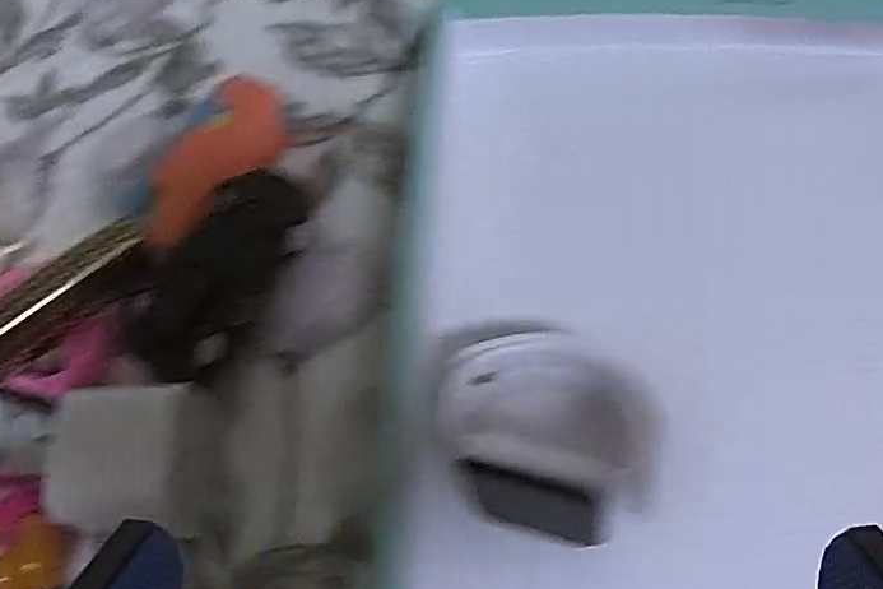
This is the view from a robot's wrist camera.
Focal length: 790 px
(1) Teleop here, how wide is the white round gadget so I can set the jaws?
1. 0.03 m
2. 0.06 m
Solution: 2. 0.06 m
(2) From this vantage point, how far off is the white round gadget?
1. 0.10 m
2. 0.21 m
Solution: 2. 0.21 m
